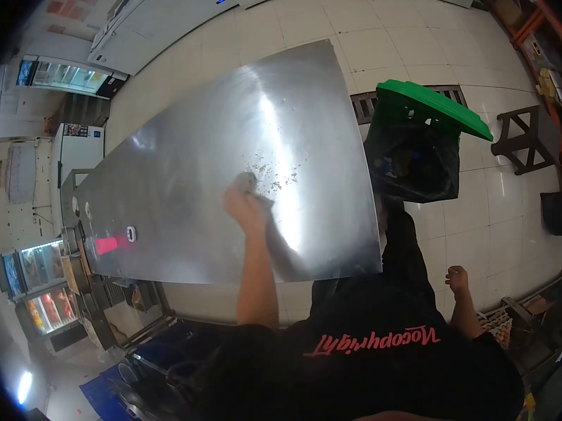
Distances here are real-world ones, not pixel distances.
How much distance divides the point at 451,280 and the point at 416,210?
86.3cm

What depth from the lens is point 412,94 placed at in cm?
41.7

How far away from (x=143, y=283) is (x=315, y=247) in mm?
2134

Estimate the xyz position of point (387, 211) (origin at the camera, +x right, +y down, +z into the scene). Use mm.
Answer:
(615, 5, 1146)

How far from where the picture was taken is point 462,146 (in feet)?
3.430

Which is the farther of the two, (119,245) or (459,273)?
(119,245)

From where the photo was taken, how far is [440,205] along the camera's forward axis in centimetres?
111.0

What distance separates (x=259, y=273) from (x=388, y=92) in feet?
2.624

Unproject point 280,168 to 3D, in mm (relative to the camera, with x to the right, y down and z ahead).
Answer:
(-2, -107, 547)

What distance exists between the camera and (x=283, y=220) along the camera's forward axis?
1.826ft

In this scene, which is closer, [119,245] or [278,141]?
[278,141]

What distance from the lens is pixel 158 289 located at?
6.305 feet

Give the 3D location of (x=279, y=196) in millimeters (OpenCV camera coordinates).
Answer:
(-3, -35, 554)

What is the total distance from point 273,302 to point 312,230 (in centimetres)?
20.2

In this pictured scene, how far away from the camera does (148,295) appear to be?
1.801 metres

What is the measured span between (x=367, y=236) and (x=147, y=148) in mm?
820

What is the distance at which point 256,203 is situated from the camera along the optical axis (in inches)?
21.69

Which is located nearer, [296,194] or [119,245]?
[296,194]

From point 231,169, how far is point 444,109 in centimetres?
61.1

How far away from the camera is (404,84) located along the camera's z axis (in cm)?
43.7

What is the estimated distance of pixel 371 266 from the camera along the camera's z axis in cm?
48.8
